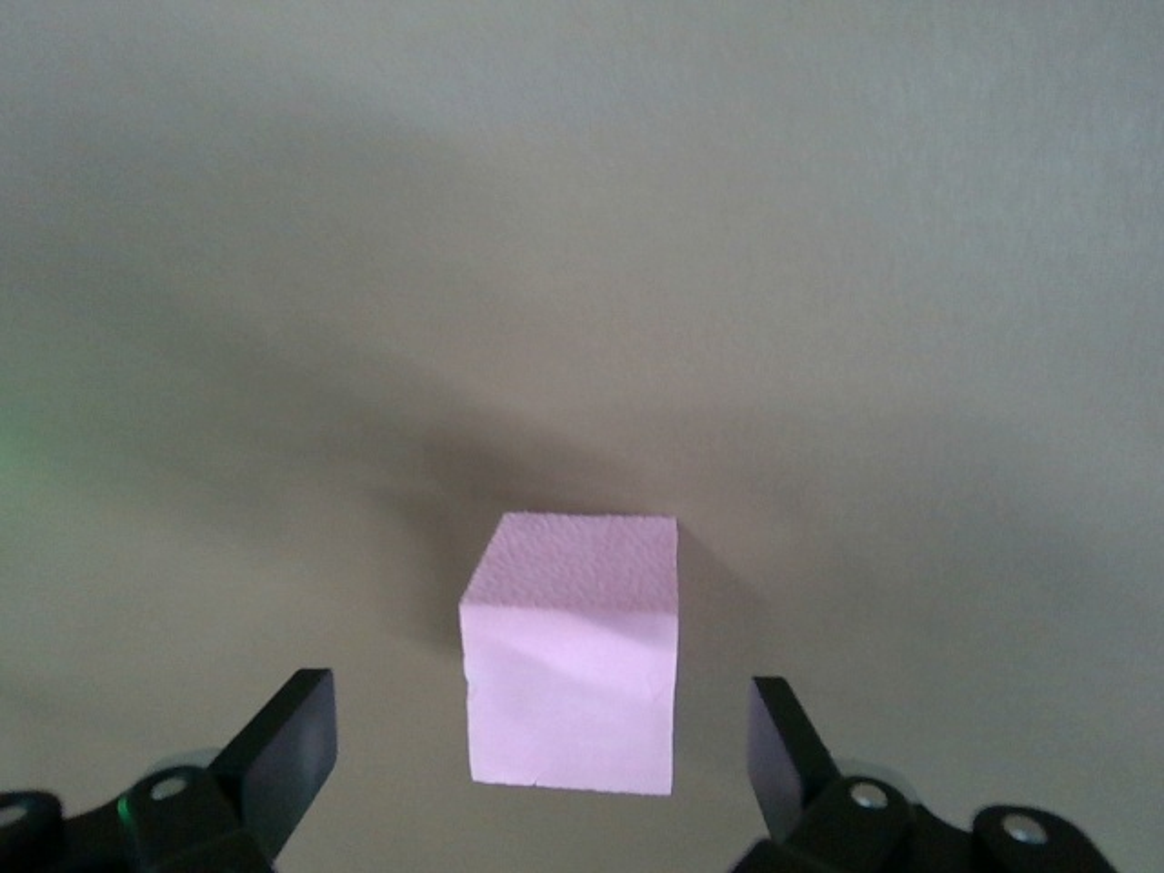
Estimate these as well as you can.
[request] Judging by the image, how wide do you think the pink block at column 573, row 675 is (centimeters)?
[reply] 5.7 cm
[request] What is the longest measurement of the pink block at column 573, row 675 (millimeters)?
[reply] 81 mm
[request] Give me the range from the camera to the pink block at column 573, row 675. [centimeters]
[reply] 18.9 cm
